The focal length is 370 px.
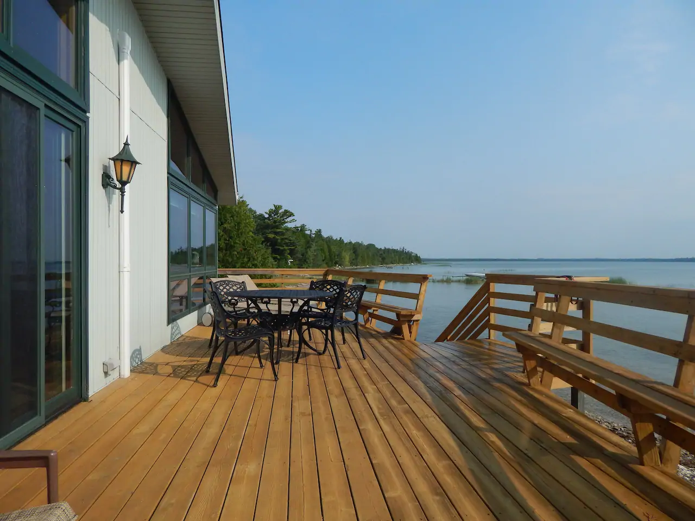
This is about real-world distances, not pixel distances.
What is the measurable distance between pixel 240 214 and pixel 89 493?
21.6 meters

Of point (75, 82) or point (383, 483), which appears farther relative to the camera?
point (75, 82)

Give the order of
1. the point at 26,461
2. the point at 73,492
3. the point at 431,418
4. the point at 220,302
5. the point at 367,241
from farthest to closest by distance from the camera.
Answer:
the point at 367,241 > the point at 220,302 > the point at 431,418 > the point at 73,492 > the point at 26,461

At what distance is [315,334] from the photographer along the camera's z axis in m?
5.44

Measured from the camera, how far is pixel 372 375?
11.2 ft

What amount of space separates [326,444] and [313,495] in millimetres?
478

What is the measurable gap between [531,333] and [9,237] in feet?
11.8

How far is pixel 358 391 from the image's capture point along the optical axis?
297cm

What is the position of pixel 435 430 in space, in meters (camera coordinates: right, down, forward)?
(0.53, 1.03, 2.24)

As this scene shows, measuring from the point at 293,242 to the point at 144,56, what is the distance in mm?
32955

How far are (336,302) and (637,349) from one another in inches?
379

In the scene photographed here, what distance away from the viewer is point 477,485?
1.66 meters

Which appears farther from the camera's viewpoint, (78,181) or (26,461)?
(78,181)

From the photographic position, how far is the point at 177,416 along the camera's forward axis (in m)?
2.42

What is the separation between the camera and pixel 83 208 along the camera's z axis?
2557 millimetres

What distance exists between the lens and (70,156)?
2.46 m

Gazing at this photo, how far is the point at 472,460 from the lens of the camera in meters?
1.88

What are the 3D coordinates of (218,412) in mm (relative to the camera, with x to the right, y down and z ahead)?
(-876, 1027, 2510)

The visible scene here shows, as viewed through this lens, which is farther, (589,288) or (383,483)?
(589,288)

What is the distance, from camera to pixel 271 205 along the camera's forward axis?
3491 centimetres

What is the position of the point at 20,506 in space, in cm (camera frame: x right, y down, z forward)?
(-128, 96, 145)

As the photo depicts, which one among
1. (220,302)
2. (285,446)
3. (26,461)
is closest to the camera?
(26,461)

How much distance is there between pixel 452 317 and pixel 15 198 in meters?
12.3
